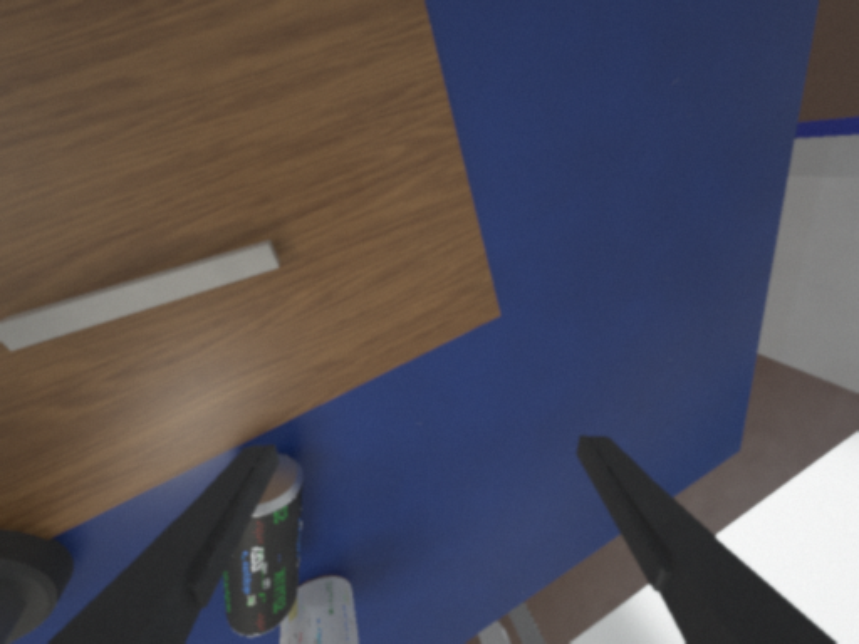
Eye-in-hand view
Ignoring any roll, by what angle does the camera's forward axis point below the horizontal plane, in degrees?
59
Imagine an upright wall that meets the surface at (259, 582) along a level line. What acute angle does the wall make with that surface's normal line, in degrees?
1
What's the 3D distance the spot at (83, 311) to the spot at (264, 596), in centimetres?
22.1
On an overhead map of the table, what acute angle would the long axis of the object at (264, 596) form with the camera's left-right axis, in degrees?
80
